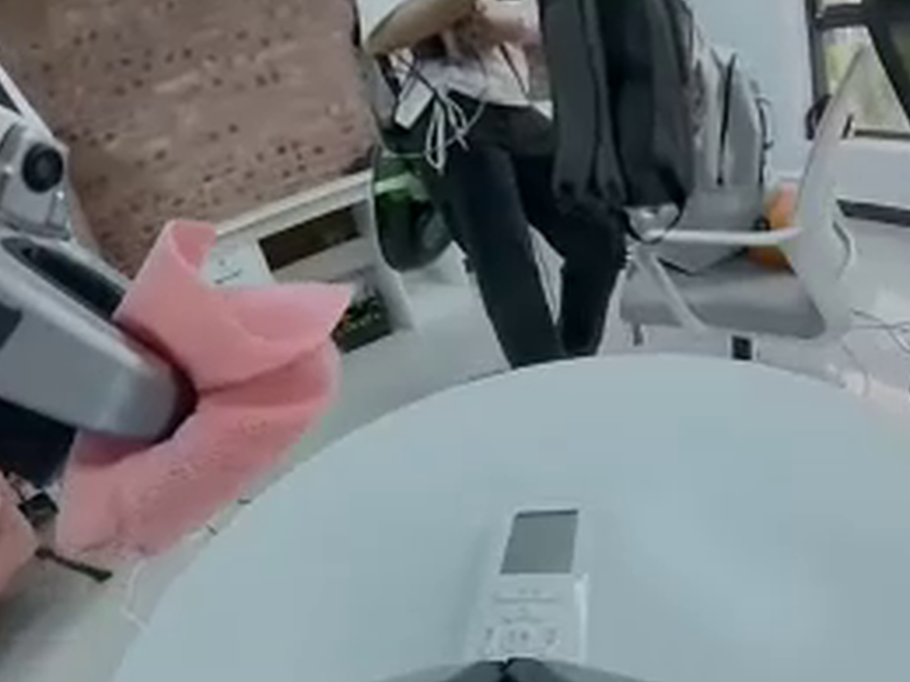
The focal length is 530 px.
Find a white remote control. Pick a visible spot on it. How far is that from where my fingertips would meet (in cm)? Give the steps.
Where the fingertips would meet: at (486, 656), depth ≈ 10.7 cm
White remote control: at (530, 585), depth ≈ 23.4 cm
Ahead = object depth − fingertip depth = 23.4 − 10.7 = 12.7 cm
Right of the fingertips ≈ 1.2 cm
Down from the fingertips ≈ 2.9 cm
Distance = √(ahead² + right² + down²) = √(12.7² + 1.2² + 2.9²) = 13.1 cm
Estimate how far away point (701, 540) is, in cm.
24.6
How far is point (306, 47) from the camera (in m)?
2.259
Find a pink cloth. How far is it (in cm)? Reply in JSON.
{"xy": [239, 438], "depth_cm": 12.9}
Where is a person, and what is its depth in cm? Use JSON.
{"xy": [463, 47], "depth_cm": 98.0}
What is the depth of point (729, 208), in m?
0.975
